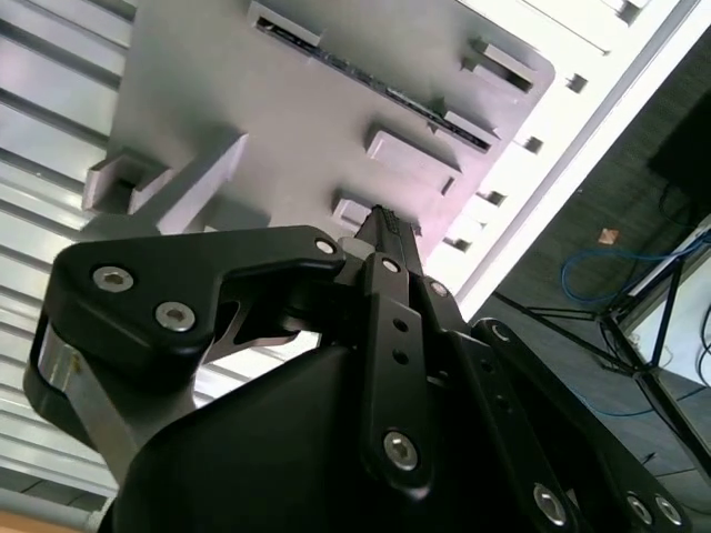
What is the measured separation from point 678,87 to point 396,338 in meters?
1.228

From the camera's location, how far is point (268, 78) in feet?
0.810

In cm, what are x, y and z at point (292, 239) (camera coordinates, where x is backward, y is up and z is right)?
(-11.4, 0.6, -1.6)

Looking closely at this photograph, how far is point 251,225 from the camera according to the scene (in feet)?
0.949

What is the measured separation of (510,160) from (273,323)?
213mm

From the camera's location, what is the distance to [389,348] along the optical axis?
8.6cm

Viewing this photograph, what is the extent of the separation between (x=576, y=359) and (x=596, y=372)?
10.3cm

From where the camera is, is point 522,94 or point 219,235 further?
point 522,94

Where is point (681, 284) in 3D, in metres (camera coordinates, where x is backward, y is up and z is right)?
(-1.102, -0.056, 0.829)

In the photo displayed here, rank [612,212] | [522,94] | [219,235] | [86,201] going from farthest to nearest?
[612,212] → [86,201] → [522,94] → [219,235]

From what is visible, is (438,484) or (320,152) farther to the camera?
(320,152)

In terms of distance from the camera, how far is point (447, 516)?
2.57 inches

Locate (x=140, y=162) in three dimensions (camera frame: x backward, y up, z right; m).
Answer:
(-0.270, 0.062, -0.132)

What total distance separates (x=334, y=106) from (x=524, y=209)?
141mm

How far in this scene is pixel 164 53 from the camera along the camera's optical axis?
243 mm

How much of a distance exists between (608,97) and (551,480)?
0.816ft

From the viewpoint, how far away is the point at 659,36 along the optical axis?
0.765ft

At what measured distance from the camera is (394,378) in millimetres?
79

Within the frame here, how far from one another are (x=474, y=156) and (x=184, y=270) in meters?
0.217

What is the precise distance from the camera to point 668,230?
3.861 feet

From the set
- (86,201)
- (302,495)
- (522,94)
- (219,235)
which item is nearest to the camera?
(302,495)

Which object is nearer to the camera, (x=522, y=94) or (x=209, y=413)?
(x=209, y=413)

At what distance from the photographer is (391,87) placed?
24.2 cm
